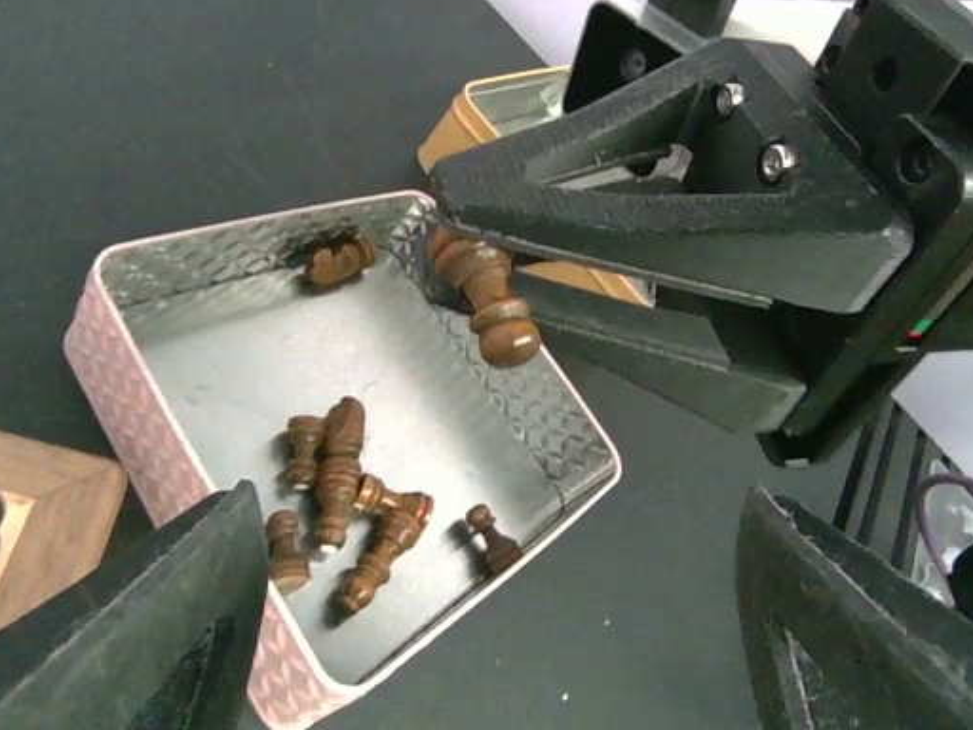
Q: By how much should the gripper move forward to bring its tips level with the board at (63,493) (inches)? Tell me briefly.
A: 4.0 inches along the approach axis.
Q: Where does the board sit laterally compared with the fingertips (inches)? Tell me briefly.
A: From here, 5.3 inches to the left.
